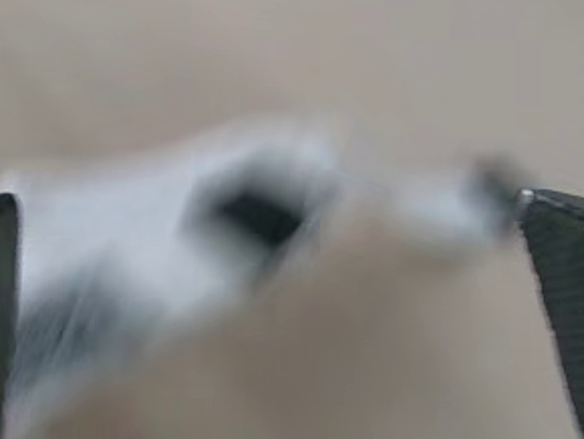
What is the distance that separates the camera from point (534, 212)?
104 millimetres

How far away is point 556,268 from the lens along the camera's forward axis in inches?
3.99

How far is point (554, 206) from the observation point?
0.10 m

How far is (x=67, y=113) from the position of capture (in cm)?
22.5

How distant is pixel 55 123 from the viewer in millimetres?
219
